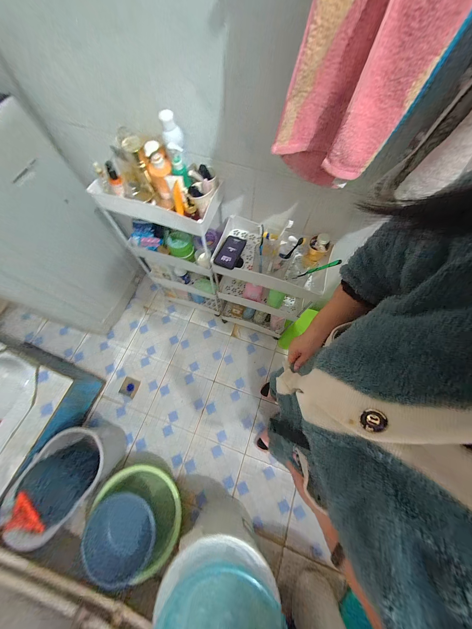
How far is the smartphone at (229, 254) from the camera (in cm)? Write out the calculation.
Edge pixels: (235, 236), (224, 268)
True size across the view ~ 12.1 cm
Size in pixels = sqrt((235 - 224)**2 + (268 - 236)**2) = 34 px
Focal length ~ 200 px
Depth = focal length * true size / size in pixels = 200 * 12.1 / 34 = 71.2 cm
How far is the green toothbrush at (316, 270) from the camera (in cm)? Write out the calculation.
Edge pixels: (292, 278), (342, 261)
True size across the view ~ 17.3 cm
Size in pixels = sqrt((342 - 292)**2 + (278 - 261)**2) = 53 px
Depth = focal length * true size / size in pixels = 200 * 17.3 / 53 = 65.3 cm
